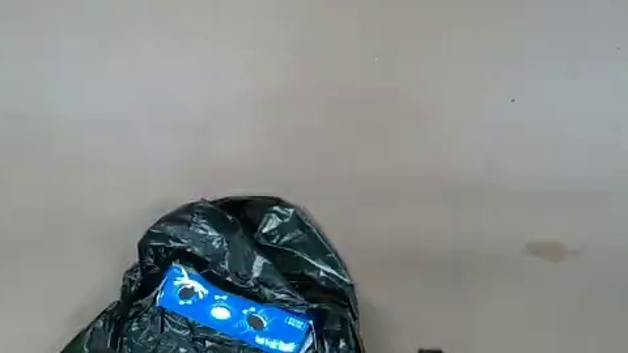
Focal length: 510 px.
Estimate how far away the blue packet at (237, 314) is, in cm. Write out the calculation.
Actual size ≈ 18.6 cm
Opposite edges: (161, 283), (310, 343)
Size in the image = sqrt((310 - 161)^2 + (343 - 283)^2) = 161 px
Distance from the camera = focal length * actual size / size in the image = 510 * 18.6 / 161 = 58.9 cm
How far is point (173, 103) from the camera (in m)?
0.617
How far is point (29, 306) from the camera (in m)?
0.651
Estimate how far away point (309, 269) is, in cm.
59.1
